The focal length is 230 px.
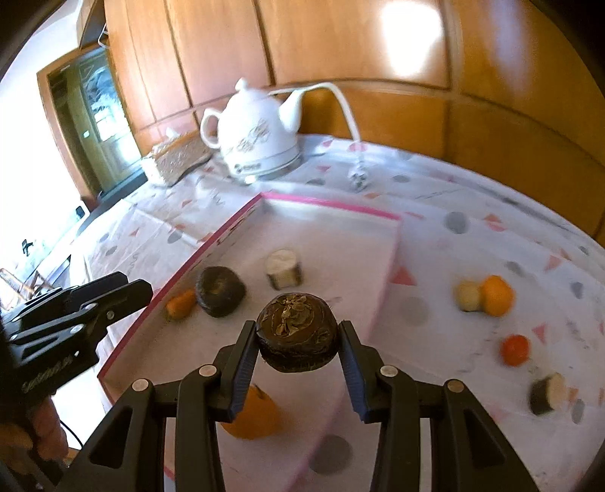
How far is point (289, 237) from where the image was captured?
268 millimetres

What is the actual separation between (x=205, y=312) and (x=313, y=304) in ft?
0.459

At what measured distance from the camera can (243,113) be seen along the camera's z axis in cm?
32.5

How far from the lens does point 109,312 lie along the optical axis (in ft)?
0.324

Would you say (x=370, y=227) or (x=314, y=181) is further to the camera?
(x=314, y=181)

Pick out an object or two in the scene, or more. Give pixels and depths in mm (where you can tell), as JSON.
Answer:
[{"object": "small red fruit", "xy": [514, 350]}, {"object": "pink-rimmed tray", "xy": [329, 206], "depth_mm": 262}, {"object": "orange", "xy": [252, 416], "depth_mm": 112}, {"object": "dark brown round fruit", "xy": [297, 335], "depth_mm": 99}, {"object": "pale ball", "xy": [469, 296], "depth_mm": 166}]

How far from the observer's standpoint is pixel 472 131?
0.255m

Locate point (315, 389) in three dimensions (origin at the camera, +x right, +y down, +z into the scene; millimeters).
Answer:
(13, 90, 149)

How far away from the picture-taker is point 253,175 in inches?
15.59

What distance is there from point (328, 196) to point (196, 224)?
0.660 feet

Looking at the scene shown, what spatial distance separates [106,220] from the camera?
0.471 meters

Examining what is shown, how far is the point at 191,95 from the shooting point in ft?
1.834

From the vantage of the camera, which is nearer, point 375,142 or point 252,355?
point 252,355

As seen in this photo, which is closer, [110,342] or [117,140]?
[110,342]

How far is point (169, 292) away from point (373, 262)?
20.5cm

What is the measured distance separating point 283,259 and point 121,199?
0.684m

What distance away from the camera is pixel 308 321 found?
104 mm

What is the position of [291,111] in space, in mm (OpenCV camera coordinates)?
(-10, -259, 336)
